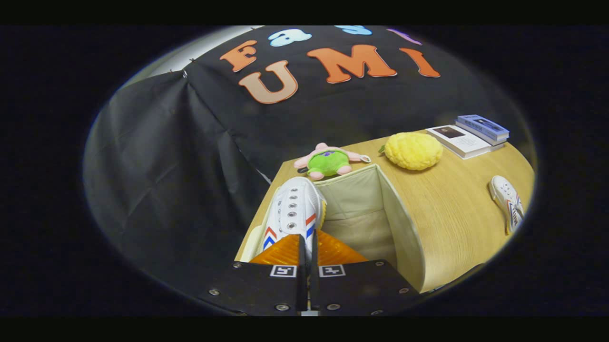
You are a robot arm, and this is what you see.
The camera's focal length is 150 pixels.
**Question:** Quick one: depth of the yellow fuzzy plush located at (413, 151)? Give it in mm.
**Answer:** 306 millimeters

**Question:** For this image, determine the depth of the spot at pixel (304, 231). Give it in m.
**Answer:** 0.130 meters

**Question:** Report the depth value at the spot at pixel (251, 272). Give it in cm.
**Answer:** 6.2 centimeters

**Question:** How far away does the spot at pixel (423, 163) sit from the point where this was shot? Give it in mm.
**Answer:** 288 millimeters

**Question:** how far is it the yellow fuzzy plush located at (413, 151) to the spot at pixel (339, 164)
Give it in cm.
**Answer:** 23.0 centimeters

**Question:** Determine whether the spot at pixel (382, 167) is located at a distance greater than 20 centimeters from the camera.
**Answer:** yep

